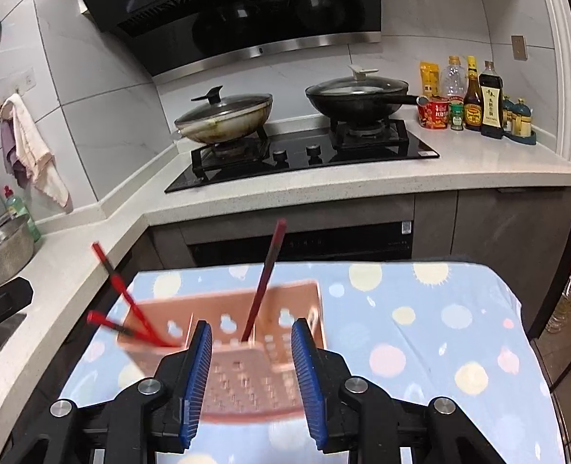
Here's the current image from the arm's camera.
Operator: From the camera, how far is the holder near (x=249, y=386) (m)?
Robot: 0.25
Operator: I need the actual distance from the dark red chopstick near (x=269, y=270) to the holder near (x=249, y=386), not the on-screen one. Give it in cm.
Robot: 11
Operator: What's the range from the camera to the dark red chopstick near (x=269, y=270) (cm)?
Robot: 24
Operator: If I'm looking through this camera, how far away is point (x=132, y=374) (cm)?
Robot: 35
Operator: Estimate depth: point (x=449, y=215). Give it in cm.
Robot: 68
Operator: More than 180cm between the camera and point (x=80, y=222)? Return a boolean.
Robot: False
